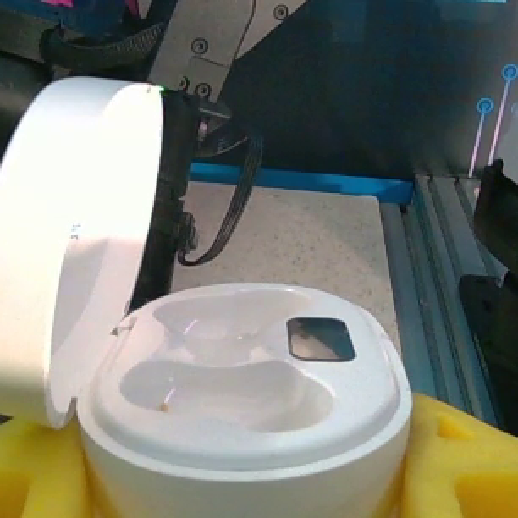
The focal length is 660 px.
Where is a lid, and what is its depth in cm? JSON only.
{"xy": [65, 225], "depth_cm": 6.2}
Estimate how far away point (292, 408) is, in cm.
7.0
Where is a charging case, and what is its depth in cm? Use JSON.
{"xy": [242, 410], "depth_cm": 7.1}
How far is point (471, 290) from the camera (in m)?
0.54
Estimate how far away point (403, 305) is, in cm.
54.1
